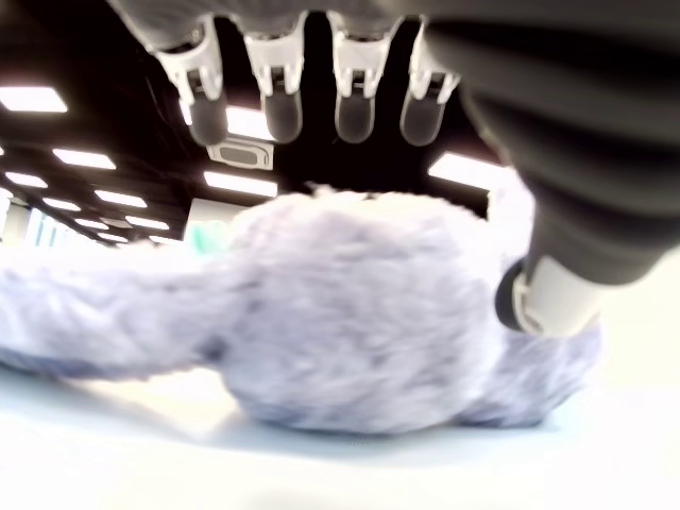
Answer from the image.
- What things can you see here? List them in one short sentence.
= I can see a fluffy pale purple-grey object, dark robot fingers with white joints, a white surface, and a dark ceiling with bright light panels.
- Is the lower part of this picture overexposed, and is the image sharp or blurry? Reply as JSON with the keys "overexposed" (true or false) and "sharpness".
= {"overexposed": true, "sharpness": "blurry"}
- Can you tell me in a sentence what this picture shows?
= A robot hand with dark fingers and white joints is held over a fluffy, pale purple-grey plush-looking object on a white surface, in a room with a dark ceiling and bright lights.
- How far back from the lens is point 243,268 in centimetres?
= 12
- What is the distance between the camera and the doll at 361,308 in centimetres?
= 12
